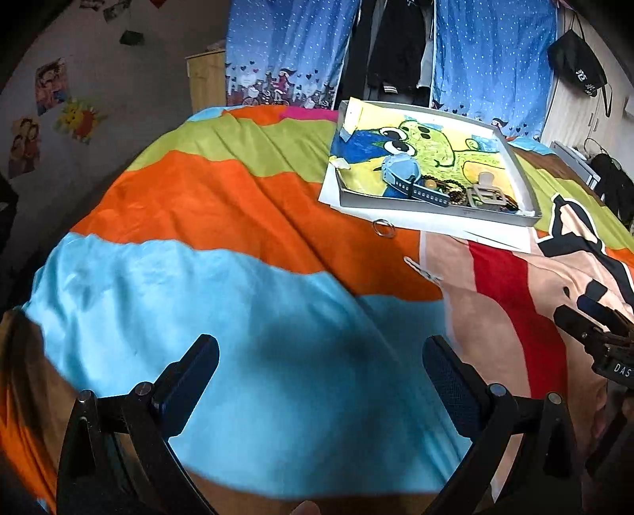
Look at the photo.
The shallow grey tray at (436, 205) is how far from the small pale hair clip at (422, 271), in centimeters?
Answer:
9.4 cm
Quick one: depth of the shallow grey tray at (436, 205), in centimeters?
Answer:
29.1 cm
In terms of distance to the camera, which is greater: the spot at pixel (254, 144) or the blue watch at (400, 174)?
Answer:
the spot at pixel (254, 144)
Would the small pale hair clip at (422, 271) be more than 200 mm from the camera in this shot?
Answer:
yes
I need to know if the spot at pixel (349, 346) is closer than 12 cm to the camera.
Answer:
no
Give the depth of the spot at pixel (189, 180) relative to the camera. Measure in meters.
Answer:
0.302 m
